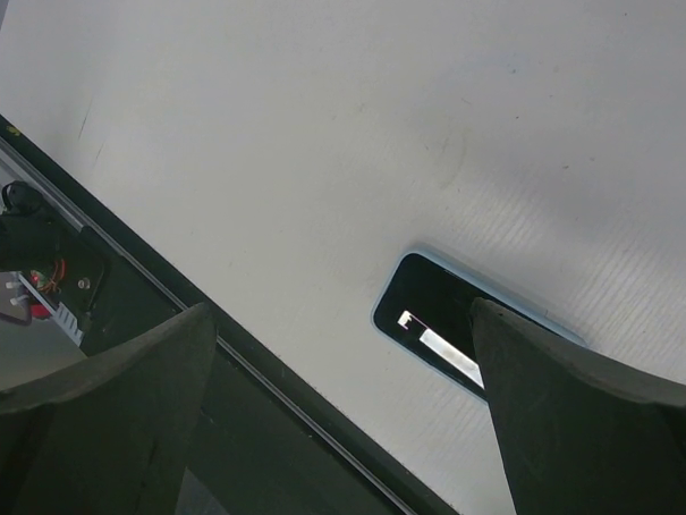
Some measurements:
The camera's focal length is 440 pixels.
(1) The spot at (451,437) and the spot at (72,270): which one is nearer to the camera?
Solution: The spot at (451,437).
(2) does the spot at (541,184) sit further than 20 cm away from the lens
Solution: Yes.
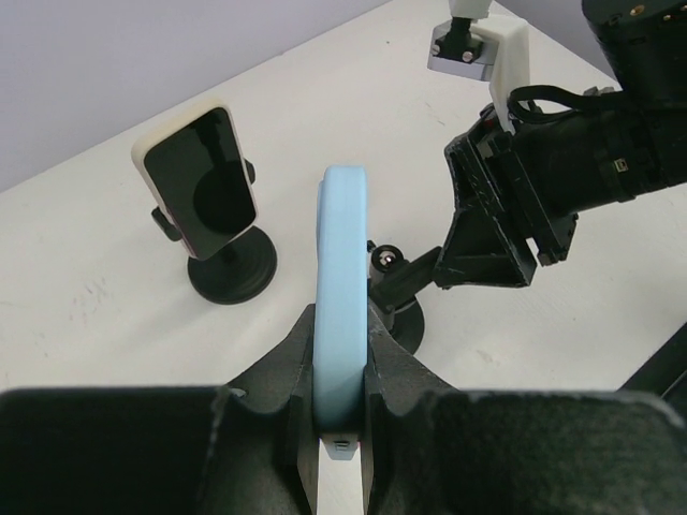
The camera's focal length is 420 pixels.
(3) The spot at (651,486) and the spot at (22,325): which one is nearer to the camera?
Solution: The spot at (651,486).
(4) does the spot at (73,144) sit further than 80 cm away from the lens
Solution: No.
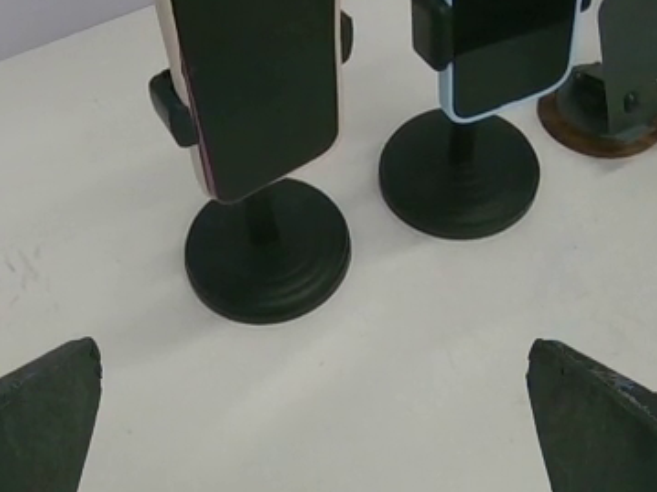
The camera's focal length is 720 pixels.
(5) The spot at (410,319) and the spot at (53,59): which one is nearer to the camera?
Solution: The spot at (410,319).
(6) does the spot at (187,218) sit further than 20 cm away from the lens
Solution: Yes.
